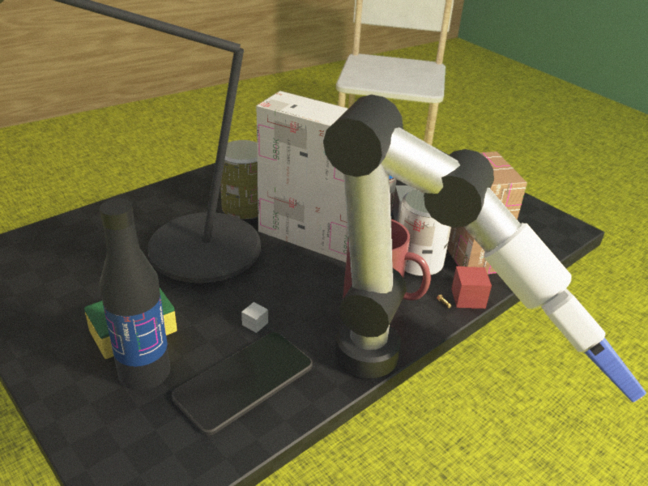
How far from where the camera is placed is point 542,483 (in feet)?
5.29

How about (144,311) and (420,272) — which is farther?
(420,272)

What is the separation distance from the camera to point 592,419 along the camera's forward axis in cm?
179.0

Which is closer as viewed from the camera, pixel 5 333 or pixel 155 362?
pixel 155 362

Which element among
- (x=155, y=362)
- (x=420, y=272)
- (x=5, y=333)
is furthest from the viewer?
(x=420, y=272)

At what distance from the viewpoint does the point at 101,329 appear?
736 millimetres

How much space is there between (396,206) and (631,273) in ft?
5.63

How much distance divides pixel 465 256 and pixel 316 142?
27.4cm

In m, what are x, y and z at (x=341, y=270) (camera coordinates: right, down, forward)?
(0.026, 0.041, 0.914)

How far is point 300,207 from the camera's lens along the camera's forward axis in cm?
91.8

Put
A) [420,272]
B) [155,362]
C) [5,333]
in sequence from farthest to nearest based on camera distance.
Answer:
[420,272]
[5,333]
[155,362]

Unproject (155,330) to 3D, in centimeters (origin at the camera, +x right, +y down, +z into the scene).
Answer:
(-18.4, 9.5, 68.0)

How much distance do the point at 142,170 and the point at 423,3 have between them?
1436mm

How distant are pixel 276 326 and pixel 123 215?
11.24 inches

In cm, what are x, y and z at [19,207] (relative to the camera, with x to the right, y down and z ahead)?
(-123.5, -14.3, 252.4)

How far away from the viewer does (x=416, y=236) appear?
2.853 feet

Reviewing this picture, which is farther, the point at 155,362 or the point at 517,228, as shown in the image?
the point at 155,362

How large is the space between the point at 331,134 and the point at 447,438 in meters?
1.33

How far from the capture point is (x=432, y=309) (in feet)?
2.81

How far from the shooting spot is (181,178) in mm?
1106

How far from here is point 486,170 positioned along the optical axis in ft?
2.13

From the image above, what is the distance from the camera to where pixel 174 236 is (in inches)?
36.75

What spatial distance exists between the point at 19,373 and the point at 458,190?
21.33 inches
